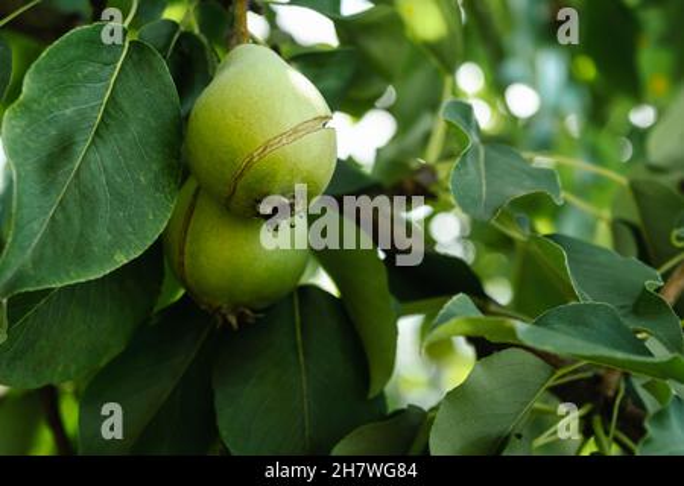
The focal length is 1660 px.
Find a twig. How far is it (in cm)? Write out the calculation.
Location: (55, 419)
Edges: (46, 386), (66, 454)
Apparent size = sqrt((66 - 46)**2 + (454 - 386)**2) = 71 px
True size ~ 3.1 cm
Distance = focal length * true size / apparent size = 1660 * 3.1 / 71 = 72.5 cm
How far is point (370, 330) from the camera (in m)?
0.631
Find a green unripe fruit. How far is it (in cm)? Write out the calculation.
Location: (259, 132)
Edges: (257, 46), (257, 213)
Apparent size = 213 - 46 = 167 px
True size ~ 5.4 cm
Distance = focal length * true size / apparent size = 1660 * 5.4 / 167 = 53.7 cm
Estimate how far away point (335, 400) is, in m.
0.634
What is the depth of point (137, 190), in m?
0.540
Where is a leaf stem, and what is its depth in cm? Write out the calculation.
Location: (581, 166)
Edges: (525, 152), (628, 181)
Apparent size = sqrt((628 - 525)**2 + (181 - 152)**2) = 107 px
True size ~ 4.8 cm
Distance = focal length * true size / apparent size = 1660 * 4.8 / 107 = 74.5 cm
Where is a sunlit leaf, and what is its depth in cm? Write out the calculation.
Location: (292, 380)
Edges: (234, 453), (345, 313)
Apparent size = sqrt((345 - 234)**2 + (453 - 313)**2) = 179 px
True size ~ 6.9 cm
Distance = focal length * true size / apparent size = 1660 * 6.9 / 179 = 64.0 cm
